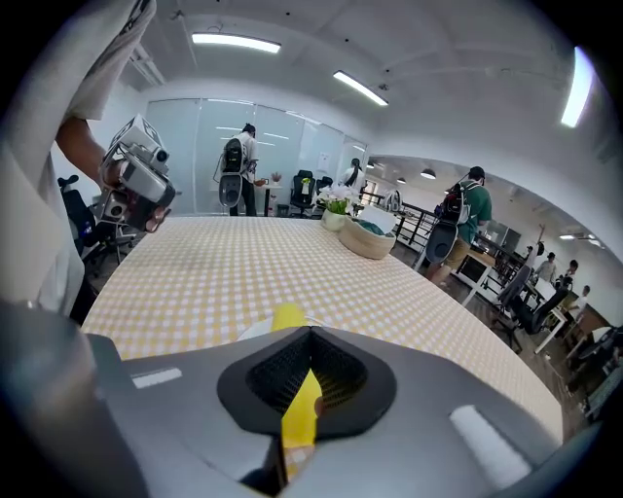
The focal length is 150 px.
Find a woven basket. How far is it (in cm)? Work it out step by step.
Position in the image: (373, 246)
Edges: (360, 254), (369, 231)
Span in pixels = √((369 - 360)² + (254 - 231)²) = 25 px
Actual span ≈ 7.7 cm
Distance from the camera = focal length · actual span / span in pixels = 150 · 7.7 / 25 = 46.2 cm
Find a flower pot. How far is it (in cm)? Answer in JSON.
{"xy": [332, 222], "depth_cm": 61.6}
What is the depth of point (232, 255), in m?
0.32
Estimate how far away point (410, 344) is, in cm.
19.2
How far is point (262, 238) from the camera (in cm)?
43.0
